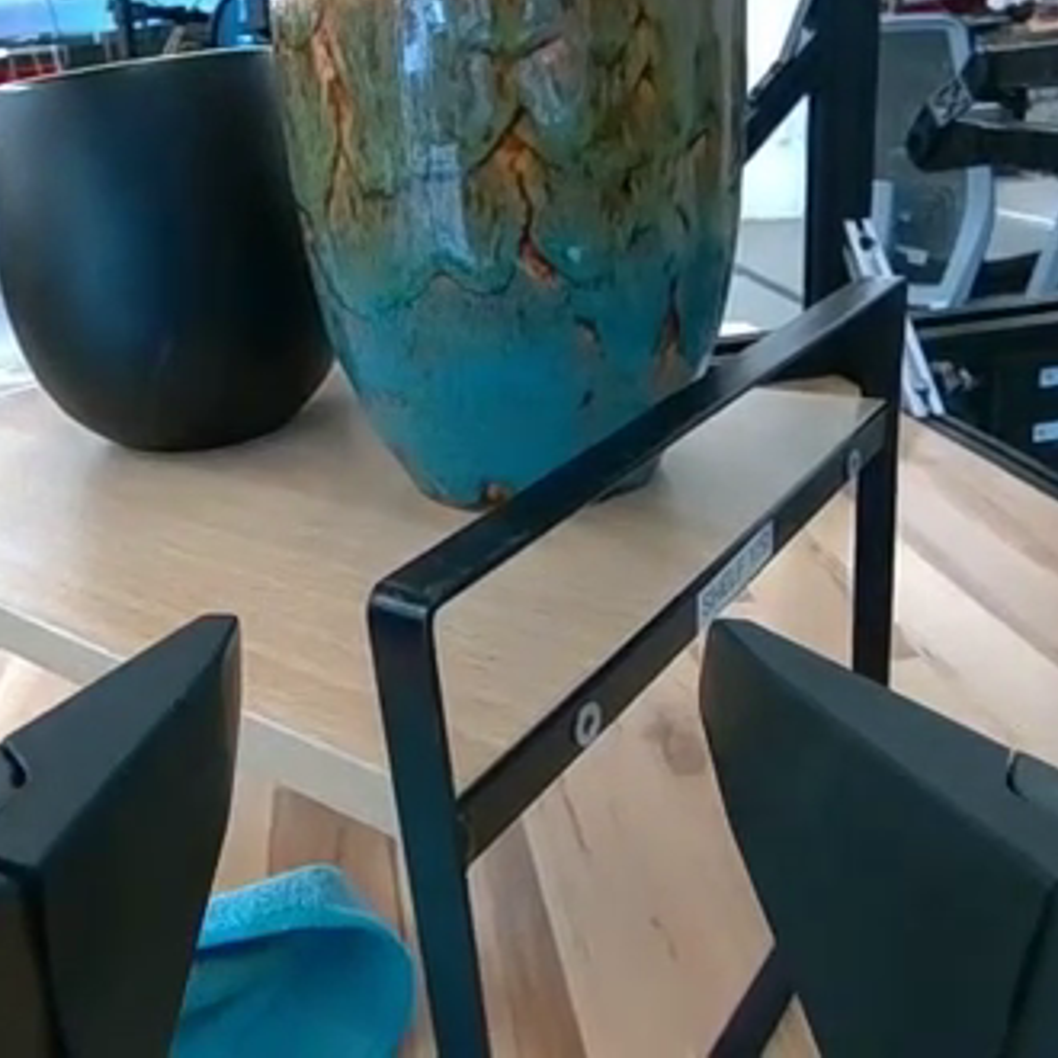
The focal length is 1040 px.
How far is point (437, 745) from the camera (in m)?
0.142
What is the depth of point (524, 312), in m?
0.205
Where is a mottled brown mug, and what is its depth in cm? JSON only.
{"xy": [508, 81], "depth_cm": 18.7}
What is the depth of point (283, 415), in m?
0.312
